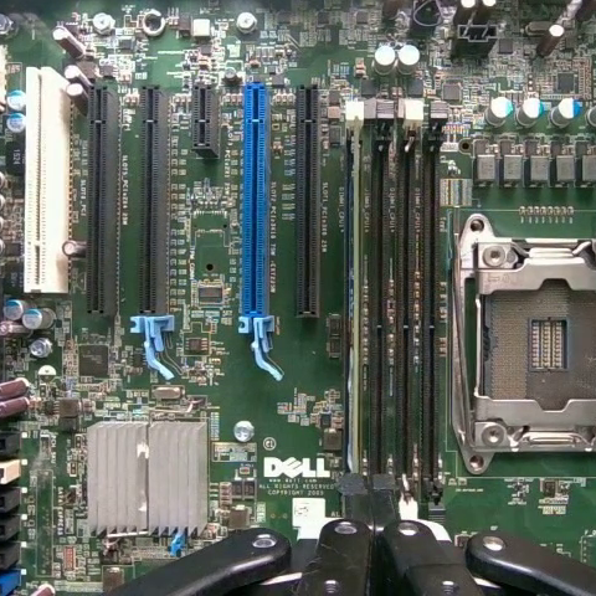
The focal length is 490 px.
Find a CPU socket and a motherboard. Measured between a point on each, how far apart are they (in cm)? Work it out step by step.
CPU socket: at (549, 330), depth ≈ 19.6 cm
Motherboard: at (232, 410), depth ≈ 19.9 cm
Offset in the image plane ≈ 13.2 cm
Depth offset = 19.9 - 19.6 = 0.3 cm
Distance = √(offset in the image plane² + depth offset²) = √(13.2² + 0.3²) = 13.2 cm
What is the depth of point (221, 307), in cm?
20.0
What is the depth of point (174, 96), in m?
0.201
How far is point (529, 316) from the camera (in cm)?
19.6
